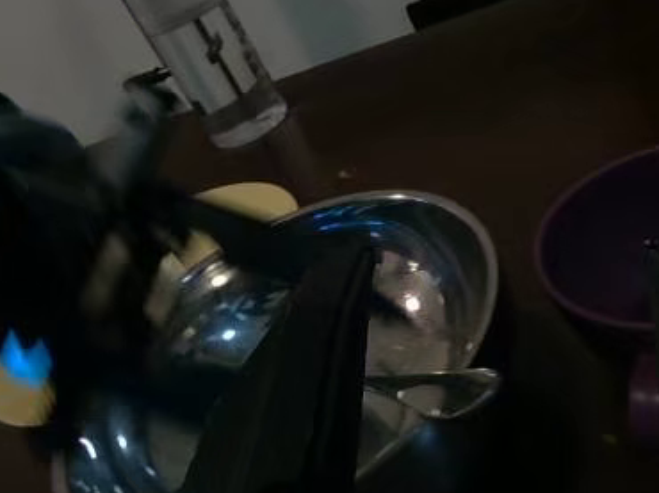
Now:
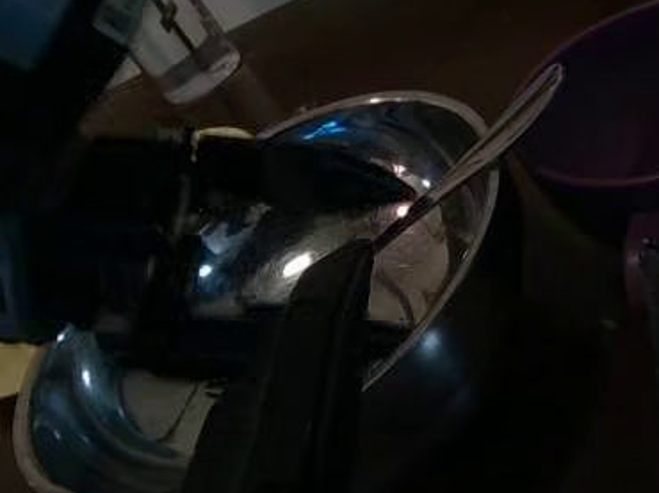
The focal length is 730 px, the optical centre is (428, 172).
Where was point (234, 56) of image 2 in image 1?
[281, 107]
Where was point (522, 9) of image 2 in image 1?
[560, 103]
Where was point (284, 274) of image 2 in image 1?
hidden
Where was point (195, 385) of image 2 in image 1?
hidden
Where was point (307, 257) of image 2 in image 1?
hidden
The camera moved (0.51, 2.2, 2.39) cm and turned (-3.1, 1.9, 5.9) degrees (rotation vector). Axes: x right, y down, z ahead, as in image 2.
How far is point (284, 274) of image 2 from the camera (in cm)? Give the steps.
In image 1: hidden, so can't triangulate
Depth ≈ 25.3 cm
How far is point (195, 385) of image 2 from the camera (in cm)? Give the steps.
In image 1: hidden, so can't triangulate
Depth ≈ 23.8 cm
